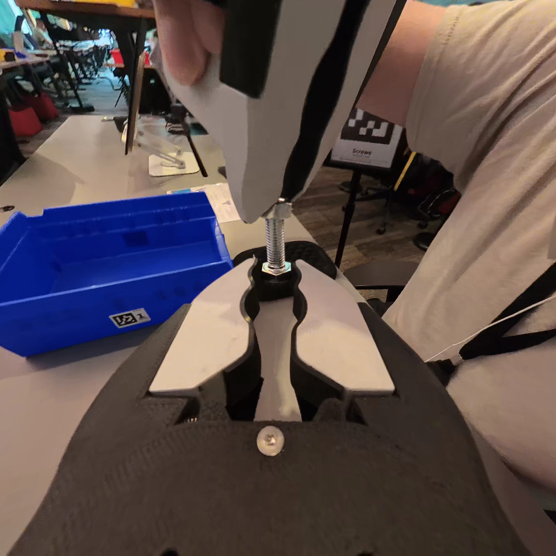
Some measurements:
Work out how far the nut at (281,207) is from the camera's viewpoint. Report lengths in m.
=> 0.109 m
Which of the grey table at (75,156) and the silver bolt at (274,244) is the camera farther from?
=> the grey table
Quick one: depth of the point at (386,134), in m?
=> 0.693 m
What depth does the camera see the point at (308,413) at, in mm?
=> 264 mm
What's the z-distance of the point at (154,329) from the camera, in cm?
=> 33.2 cm
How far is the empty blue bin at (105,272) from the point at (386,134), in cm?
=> 80.2 cm
